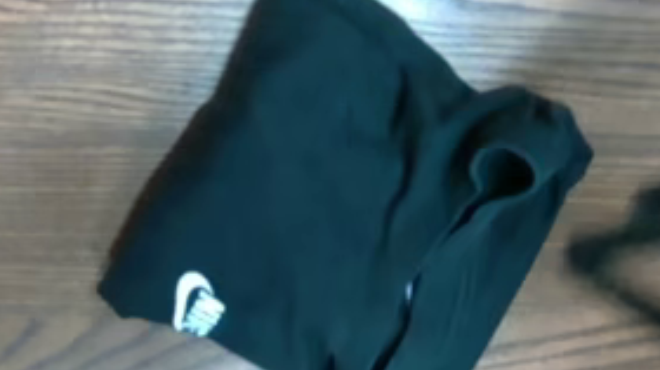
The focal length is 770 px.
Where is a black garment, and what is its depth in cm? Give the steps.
Pixel: (359, 187)
Edges: (197, 114), (498, 318)
Size in the image = sqrt((498 - 197)**2 + (318 - 114)**2) = 364 px
Actual size ~ 17.7 cm
Distance from the camera = focal length * actual size / size in the image = 770 * 17.7 / 364 = 37.4 cm
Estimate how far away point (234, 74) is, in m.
0.351
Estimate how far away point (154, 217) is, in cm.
34.1
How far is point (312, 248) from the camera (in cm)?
37.1
